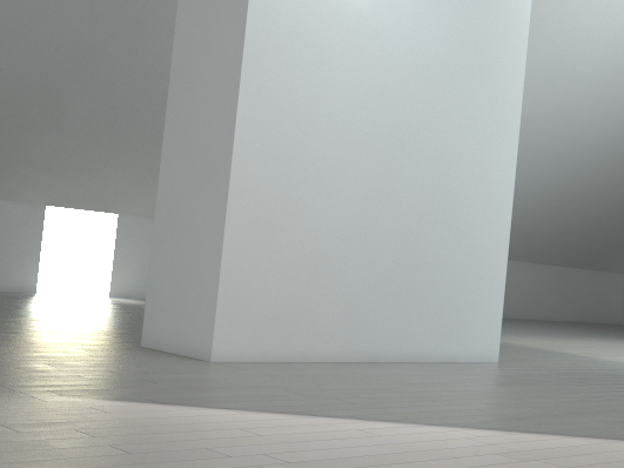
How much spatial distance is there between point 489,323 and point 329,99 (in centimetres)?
225

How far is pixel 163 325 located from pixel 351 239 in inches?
50.6

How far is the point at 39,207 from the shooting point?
35.2 ft

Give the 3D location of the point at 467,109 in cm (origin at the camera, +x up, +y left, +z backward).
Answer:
(88, -110, -731)

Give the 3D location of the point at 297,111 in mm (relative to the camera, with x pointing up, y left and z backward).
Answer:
(736, 83, -6241)

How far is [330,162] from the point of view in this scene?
21.1 ft

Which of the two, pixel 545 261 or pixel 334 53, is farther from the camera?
pixel 545 261

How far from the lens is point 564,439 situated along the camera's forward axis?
4221mm

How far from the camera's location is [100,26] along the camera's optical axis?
8814 millimetres

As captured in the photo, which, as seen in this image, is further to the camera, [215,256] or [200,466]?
[215,256]

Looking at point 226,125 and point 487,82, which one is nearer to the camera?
point 226,125

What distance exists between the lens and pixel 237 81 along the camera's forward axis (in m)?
5.95

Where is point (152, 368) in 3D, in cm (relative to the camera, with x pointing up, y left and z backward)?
(-68, 80, -533)

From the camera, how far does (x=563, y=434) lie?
435 cm

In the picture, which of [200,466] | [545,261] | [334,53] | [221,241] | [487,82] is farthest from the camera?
[545,261]

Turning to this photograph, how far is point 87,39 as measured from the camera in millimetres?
8903

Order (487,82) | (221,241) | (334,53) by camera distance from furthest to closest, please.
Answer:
1. (487,82)
2. (334,53)
3. (221,241)

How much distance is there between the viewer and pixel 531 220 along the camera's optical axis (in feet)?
49.5

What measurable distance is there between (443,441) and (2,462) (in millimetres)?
1675

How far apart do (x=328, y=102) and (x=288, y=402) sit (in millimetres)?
2420

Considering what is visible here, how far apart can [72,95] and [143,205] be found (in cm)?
216

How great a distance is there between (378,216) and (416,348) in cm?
98

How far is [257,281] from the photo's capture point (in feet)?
20.0
